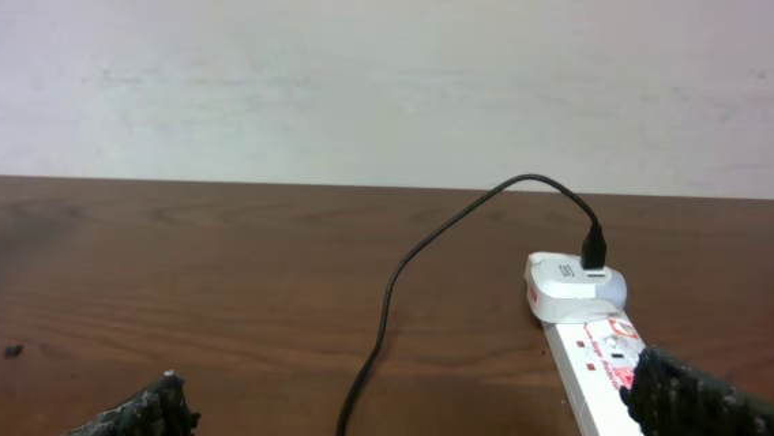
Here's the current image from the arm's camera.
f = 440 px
<question>Left or right of the claw is the white adapter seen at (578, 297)?</question>
<answer>Right</answer>
<question>how much further forward from the fingertips to the white adapter</question>
<answer>About 8.1 inches</answer>
